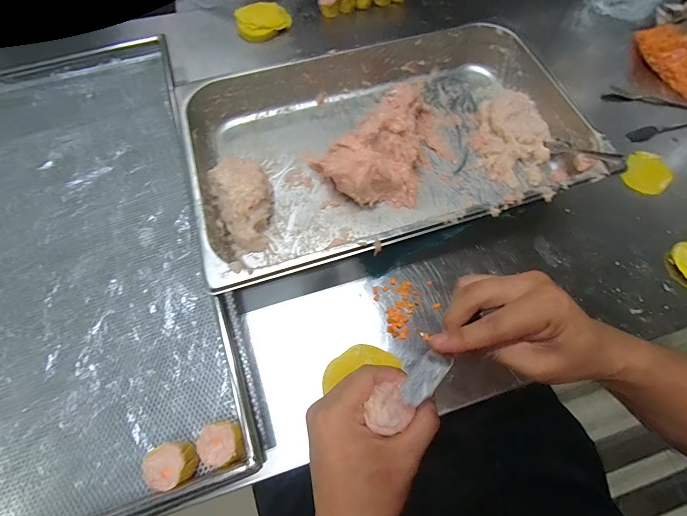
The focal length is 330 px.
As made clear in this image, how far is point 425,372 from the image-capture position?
22.1 centimetres

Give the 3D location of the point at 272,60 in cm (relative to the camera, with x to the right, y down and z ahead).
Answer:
(-12.7, -35.3, 59.0)

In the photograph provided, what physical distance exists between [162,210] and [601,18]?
2.871 ft

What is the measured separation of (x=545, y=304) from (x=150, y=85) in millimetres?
583

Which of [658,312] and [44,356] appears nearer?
[44,356]

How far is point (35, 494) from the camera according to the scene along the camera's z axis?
0.319 meters

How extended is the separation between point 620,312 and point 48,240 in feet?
2.378

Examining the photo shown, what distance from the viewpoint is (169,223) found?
412 millimetres

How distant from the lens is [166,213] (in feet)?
1.375

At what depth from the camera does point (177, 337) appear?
14.36 inches

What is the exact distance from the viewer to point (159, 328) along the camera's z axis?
14.54 inches

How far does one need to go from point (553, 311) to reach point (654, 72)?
0.657 metres

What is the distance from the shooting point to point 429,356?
0.745 feet

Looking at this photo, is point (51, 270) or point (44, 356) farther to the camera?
point (51, 270)

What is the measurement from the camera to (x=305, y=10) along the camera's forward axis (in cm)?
63.6

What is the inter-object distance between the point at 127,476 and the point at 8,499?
0.117 meters

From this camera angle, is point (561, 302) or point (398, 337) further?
point (398, 337)

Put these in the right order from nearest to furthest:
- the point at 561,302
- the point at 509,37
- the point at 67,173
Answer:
the point at 561,302 < the point at 67,173 < the point at 509,37

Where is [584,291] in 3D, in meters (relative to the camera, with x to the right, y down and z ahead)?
(0.307, 0.042, 0.420)

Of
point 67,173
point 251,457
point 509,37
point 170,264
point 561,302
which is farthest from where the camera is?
point 509,37

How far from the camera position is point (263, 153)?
49.8 cm

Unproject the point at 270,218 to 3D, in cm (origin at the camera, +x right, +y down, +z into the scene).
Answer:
(-9.9, -5.4, 44.9)

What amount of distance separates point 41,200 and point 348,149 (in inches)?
16.29
